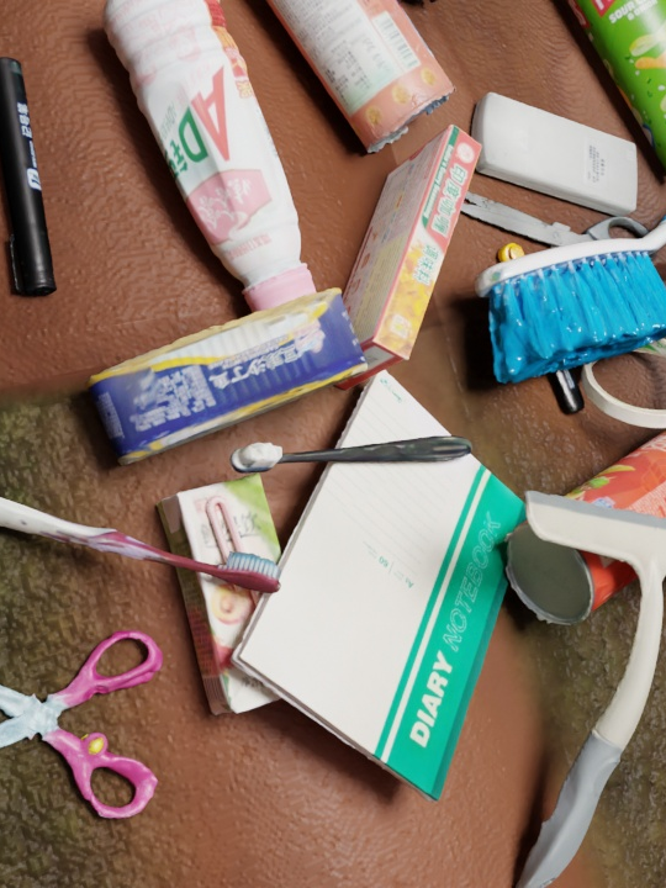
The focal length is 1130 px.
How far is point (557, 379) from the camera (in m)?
0.764
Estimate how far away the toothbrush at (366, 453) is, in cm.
64.3
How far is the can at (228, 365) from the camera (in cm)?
61.5
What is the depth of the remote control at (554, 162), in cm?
80.4
